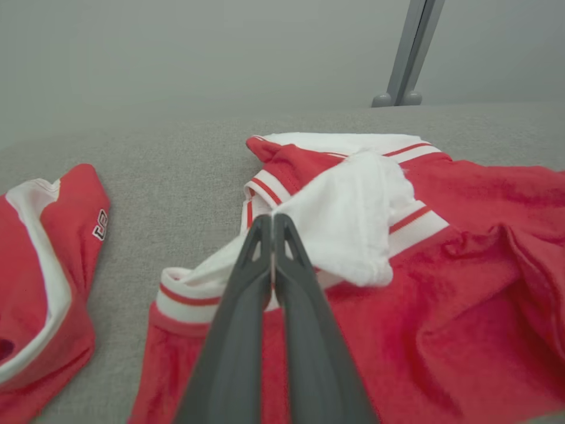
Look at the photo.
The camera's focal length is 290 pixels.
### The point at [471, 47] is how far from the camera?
0.549 metres or so.

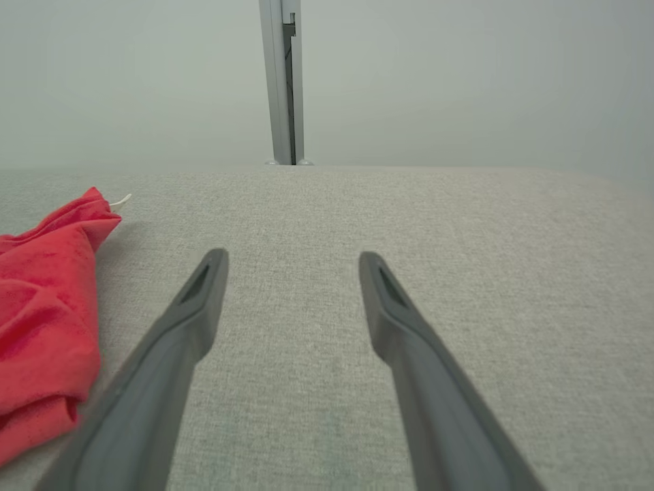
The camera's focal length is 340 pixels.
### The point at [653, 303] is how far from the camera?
0.215 metres or so.

